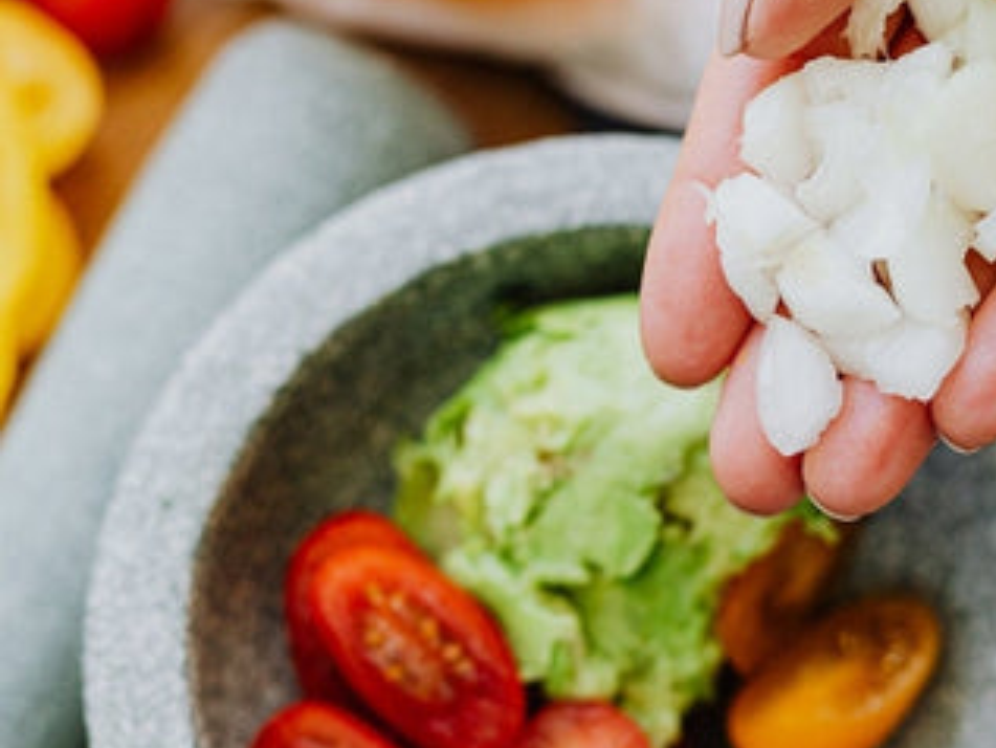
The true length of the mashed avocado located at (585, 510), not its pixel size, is 0.062 m.
